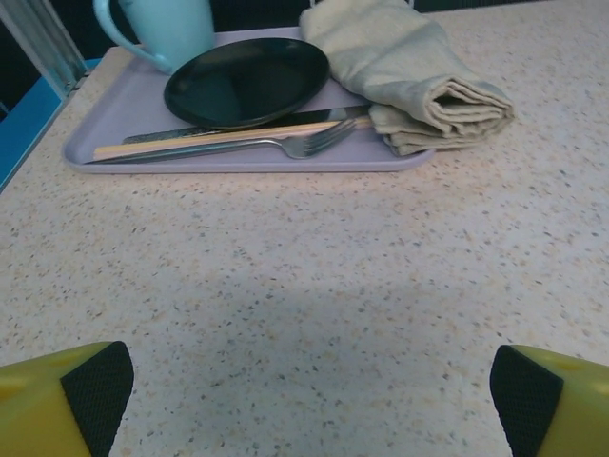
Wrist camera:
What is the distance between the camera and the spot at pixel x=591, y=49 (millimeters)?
From the lens, the spot at pixel x=591, y=49 is about 336mm away.
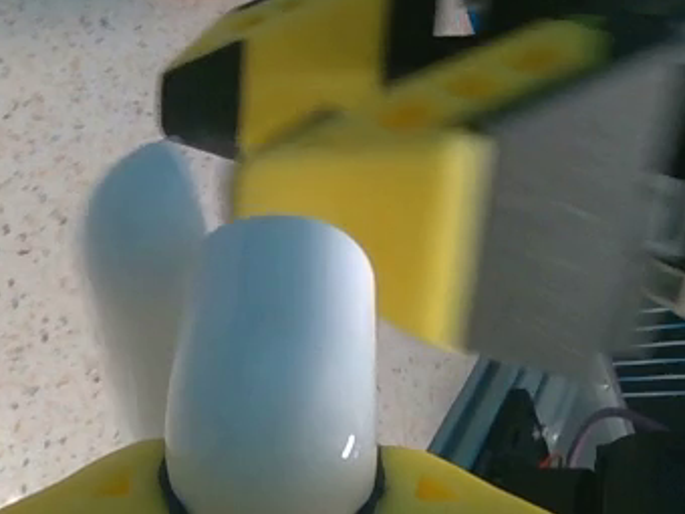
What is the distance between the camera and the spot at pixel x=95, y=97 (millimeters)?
From the lens, the spot at pixel x=95, y=97 is about 299mm away.
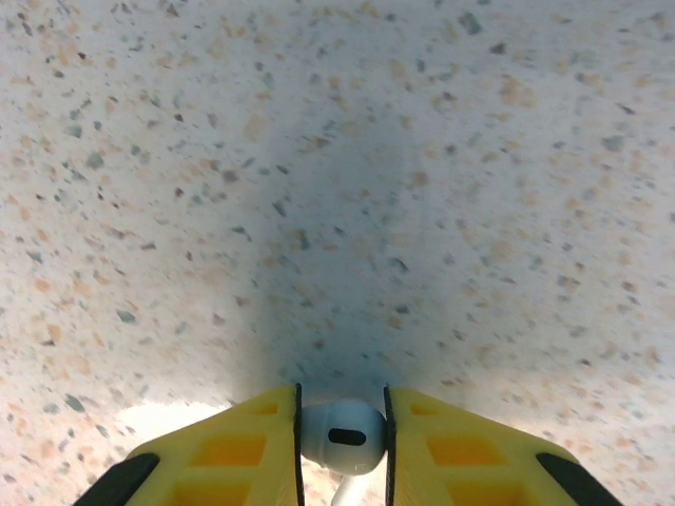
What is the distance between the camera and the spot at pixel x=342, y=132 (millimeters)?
From the lens, the spot at pixel x=342, y=132 is about 87mm away.
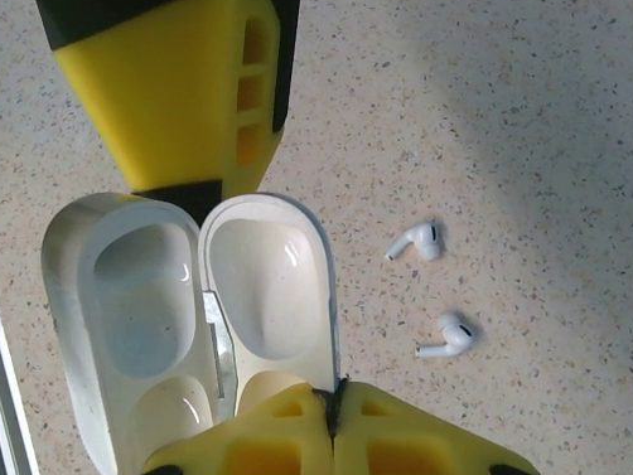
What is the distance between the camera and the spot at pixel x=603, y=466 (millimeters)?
From the lens, the spot at pixel x=603, y=466 is about 254mm away.
